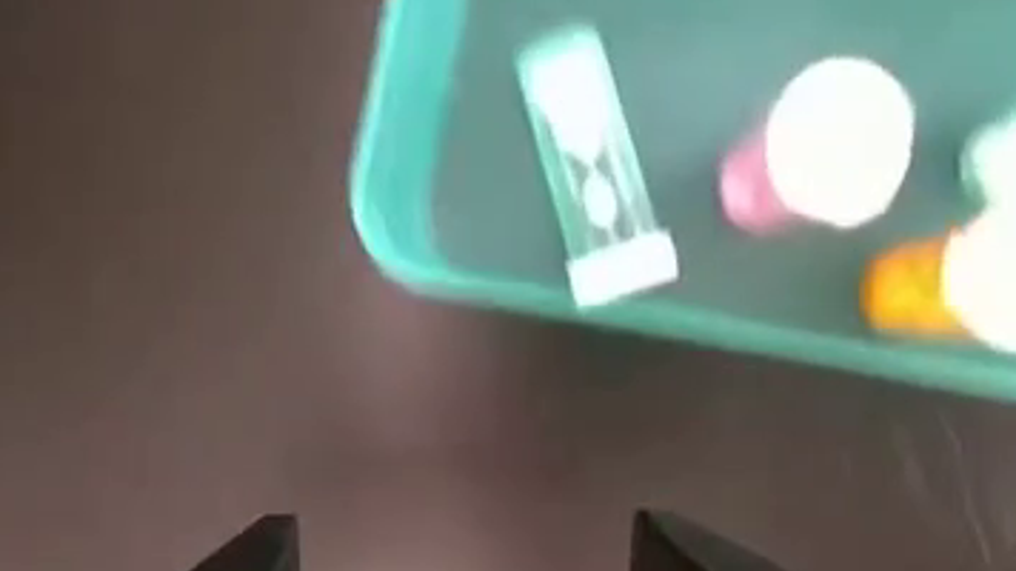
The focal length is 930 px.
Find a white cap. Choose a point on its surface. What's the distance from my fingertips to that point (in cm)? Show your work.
Where the fingertips would meet: at (487, 562), depth ≈ 10.9 cm
White cap: at (843, 112), depth ≈ 17.5 cm
Ahead = object depth − fingertip depth = 17.5 − 10.9 = 6.6 cm
Right of the fingertips ≈ 7.4 cm
Down from the fingertips ≈ -7.4 cm
Total distance = √(ahead² + right² + down²) = √(6.6² + 7.4² + (-7.4)²) = 12.4 cm
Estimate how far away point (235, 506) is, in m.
0.26
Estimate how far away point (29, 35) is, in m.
0.26
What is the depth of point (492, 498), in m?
0.25
